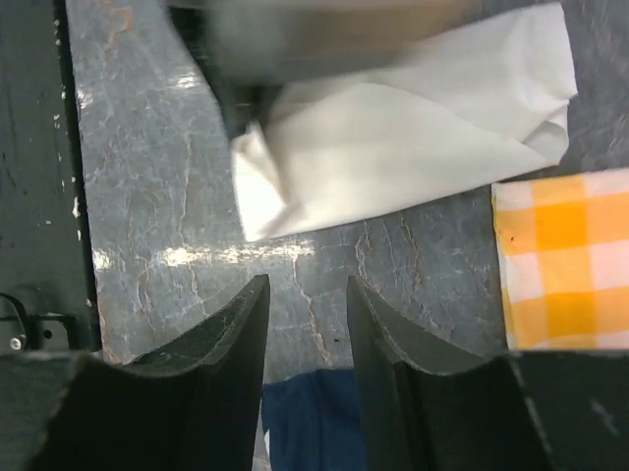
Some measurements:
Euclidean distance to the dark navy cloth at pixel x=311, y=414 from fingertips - 0.11 metres
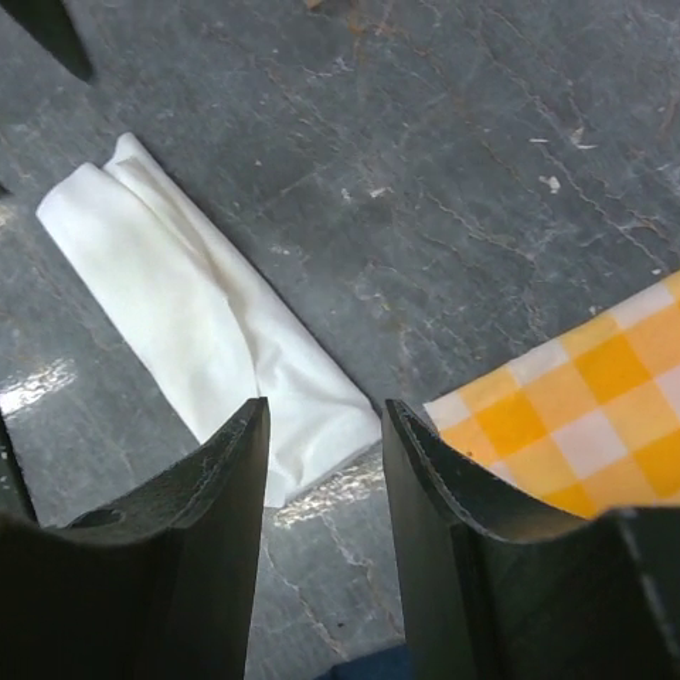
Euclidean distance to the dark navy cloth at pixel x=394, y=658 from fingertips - 0.20 metres
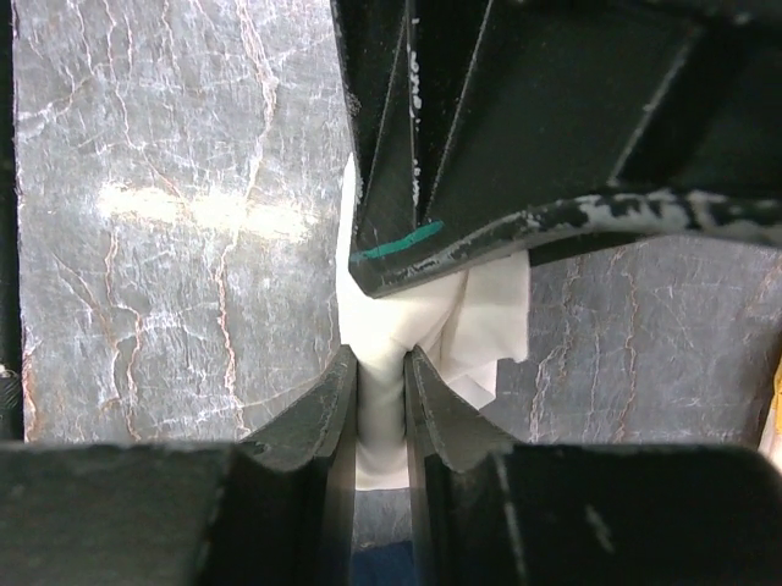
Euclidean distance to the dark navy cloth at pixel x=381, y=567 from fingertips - 0.08 metres
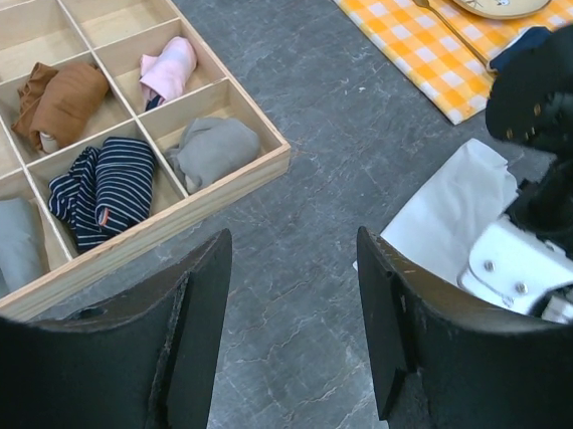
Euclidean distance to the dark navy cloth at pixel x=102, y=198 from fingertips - 0.26 metres
